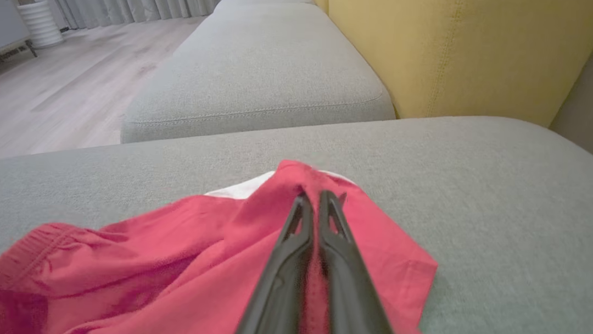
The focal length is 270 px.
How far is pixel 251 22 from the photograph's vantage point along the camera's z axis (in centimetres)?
94.8

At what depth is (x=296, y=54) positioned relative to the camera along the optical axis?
0.66 metres

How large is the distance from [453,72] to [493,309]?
1.306 ft

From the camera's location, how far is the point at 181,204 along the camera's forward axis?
0.667 feet

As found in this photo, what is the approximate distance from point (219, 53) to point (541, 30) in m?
0.64

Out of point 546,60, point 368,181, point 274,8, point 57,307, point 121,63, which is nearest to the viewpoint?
point 57,307

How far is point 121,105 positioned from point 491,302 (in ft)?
5.35

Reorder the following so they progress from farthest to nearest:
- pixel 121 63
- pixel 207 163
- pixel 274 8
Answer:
1. pixel 121 63
2. pixel 274 8
3. pixel 207 163

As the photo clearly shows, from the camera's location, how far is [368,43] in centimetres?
73.1

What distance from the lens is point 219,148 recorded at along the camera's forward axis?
1.136 ft

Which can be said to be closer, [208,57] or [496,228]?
[496,228]

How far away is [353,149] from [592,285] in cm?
23.6

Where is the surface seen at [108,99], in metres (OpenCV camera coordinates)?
(-0.979, -0.350, 1.468)

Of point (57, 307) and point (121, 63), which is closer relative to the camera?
point (57, 307)

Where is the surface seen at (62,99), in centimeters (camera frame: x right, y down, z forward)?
(-127.1, -36.6, 152.7)

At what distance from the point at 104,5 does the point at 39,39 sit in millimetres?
849

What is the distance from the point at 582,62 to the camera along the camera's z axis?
0.43 metres

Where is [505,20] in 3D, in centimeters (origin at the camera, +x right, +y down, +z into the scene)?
(31.0, -21.8, 38.3)

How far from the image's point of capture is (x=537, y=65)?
42.5 centimetres

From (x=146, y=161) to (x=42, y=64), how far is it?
2.66 meters

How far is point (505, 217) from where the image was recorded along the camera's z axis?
8.73 inches

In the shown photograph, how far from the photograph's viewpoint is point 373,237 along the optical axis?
18.8 centimetres

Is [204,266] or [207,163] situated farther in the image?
[207,163]
